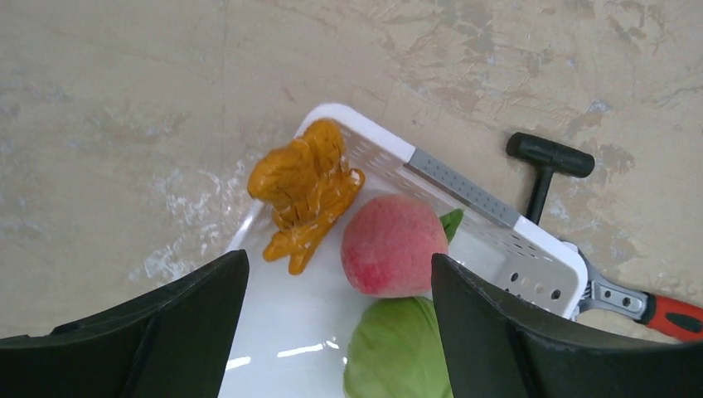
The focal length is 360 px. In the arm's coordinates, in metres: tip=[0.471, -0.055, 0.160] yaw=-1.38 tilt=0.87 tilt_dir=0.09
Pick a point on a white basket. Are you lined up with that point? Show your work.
White basket: pixel (301, 311)
Where the gripper would land if it went straight down: (325, 237)
Gap right in the image: about -0.018 m
Gap up in the image: about -0.063 m
Image right, in the arm's axes = (cos(yaw), sin(yaw)) = (cos(-1.38), sin(-1.38)) = (0.190, -0.982)
Image up, in the arm's axes = (-sin(yaw), cos(yaw)) = (0.982, 0.190)
Move = gap right * image right + gap up * image up = -0.018 * (0.190, -0.982) + (-0.063) * (0.982, 0.190) = (-0.065, 0.006) m
New position = tip + move = (0.471, -0.055) + (-0.065, 0.006) = (0.406, -0.049) m
Length of the move = sqrt((-0.065)^2 + 0.006^2) = 0.065 m
Lined up (within 0.02 m)? 0.065 >= 0.02, so no
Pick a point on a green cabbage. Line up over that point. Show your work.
Green cabbage: pixel (396, 365)
Where the gripper would land if it went straight down: (325, 237)
Gap right in the image: about 0.042 m
Gap up in the image: about -0.074 m
Image right, in the arm's axes = (cos(yaw), sin(yaw)) = (cos(-1.38), sin(-1.38)) = (0.190, -0.982)
Image up, in the arm's axes = (-sin(yaw), cos(yaw)) = (0.982, 0.190)
Move = gap right * image right + gap up * image up = 0.042 * (0.190, -0.982) + (-0.074) * (0.982, 0.190) = (-0.065, -0.055) m
New position = tip + move = (0.471, -0.055) + (-0.065, -0.055) = (0.406, -0.110) m
Length of the move = sqrt((-0.065)^2 + (-0.055)^2) = 0.085 m
Lined up to begin with (within 0.02 m)? 0.085 >= 0.02, so no
